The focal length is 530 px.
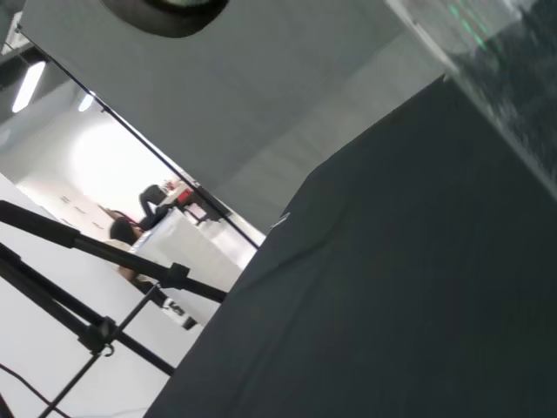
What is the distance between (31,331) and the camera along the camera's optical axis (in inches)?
81.62

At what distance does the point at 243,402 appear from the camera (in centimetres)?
48.6

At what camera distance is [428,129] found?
2.175 ft

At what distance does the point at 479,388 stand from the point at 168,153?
2132 mm

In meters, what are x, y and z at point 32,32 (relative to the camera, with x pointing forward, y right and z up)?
(2.229, -1.031, 0.737)

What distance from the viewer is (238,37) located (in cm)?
185.6

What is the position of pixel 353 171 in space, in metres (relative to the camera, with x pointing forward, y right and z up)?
(0.785, 0.108, 0.056)

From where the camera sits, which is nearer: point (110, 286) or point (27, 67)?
point (110, 286)

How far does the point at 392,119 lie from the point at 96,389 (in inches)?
74.05

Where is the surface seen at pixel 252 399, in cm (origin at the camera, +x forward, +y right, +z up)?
(47.7, -2.5, -16.9)

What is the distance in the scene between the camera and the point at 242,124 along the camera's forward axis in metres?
2.05

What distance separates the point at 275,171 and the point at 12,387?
1190 mm

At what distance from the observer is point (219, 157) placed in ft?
7.18

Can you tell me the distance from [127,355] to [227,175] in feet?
3.21

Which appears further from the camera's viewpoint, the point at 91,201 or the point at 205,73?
the point at 91,201

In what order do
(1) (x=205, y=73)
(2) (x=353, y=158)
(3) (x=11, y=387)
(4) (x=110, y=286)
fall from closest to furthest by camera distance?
(2) (x=353, y=158), (3) (x=11, y=387), (1) (x=205, y=73), (4) (x=110, y=286)

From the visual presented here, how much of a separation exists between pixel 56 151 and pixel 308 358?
26.892 feet

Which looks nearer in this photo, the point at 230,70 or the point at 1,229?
the point at 230,70

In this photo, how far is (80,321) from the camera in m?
0.90

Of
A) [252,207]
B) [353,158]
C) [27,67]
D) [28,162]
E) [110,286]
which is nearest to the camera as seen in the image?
[353,158]

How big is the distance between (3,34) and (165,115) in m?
5.40

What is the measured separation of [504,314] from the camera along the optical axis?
30.6 centimetres

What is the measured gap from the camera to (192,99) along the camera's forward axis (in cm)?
208.2
